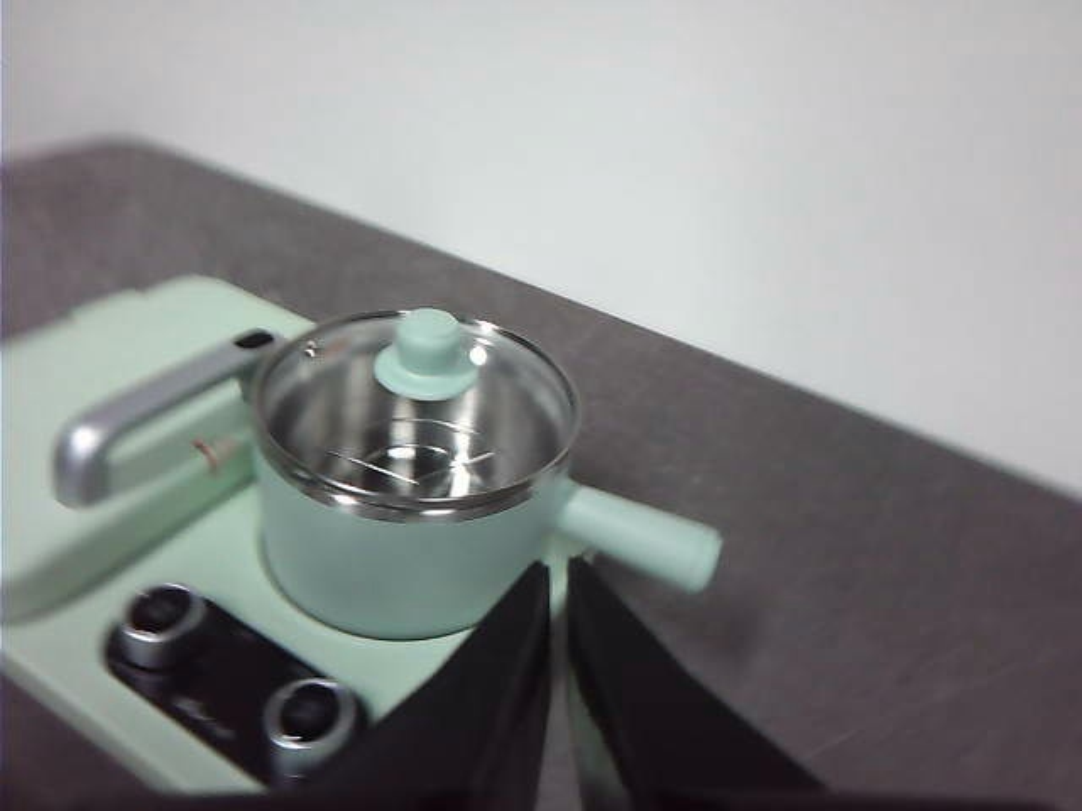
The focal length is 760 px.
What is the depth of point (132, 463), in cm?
37.5
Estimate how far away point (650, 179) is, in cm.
71.6
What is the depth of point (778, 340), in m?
0.730
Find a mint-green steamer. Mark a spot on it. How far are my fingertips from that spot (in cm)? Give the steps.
Where the fingertips would meet: at (560, 586), depth ≈ 12.3 cm
Mint-green steamer: at (415, 431), depth ≈ 43.2 cm
Ahead = object depth - fingertip depth = 43.2 - 12.3 = 30.9 cm
Right of the fingertips ≈ -8.0 cm
Down from the fingertips ≈ -1.3 cm
Distance = √(ahead² + right² + down²) = √(30.9² + (-8.0)² + (-1.3)²) = 31.9 cm
